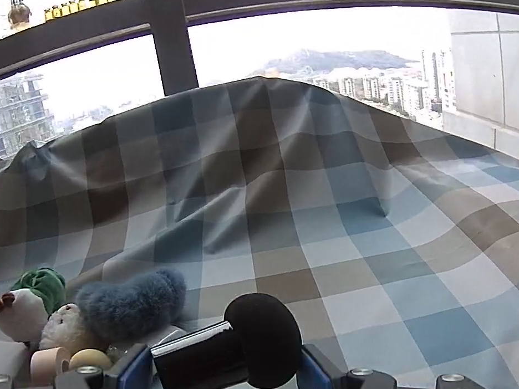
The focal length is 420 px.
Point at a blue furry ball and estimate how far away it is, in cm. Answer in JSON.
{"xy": [137, 307], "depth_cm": 34.0}
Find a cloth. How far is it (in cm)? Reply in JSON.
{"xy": [417, 252], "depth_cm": 42.7}
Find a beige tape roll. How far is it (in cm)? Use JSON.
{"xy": [47, 362], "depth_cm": 30.4}
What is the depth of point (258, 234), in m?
0.533
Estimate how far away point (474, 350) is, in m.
0.279
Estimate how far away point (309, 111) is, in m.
0.610
